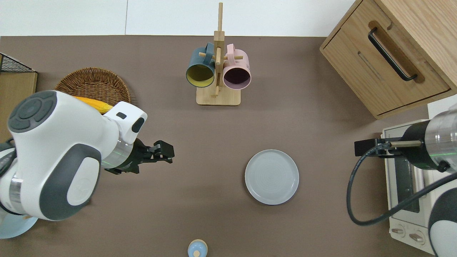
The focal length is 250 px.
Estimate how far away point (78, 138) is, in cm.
35.3
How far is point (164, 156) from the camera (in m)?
0.582
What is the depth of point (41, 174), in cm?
31.6
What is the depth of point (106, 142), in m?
0.409
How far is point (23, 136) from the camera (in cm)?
30.6
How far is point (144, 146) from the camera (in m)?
0.530
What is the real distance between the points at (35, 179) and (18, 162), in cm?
3.1
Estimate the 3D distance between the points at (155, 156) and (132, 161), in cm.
8.1
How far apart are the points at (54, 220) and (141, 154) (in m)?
0.202
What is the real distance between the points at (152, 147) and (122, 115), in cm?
10.8
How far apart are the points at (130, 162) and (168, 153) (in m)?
0.090
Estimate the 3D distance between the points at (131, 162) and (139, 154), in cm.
2.2
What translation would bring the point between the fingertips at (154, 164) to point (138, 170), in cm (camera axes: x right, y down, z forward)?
-4.0, 1.6, 0.0
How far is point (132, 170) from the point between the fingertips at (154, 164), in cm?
5.2
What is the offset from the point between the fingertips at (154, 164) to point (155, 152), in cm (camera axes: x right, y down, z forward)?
2.1, -3.6, -6.2
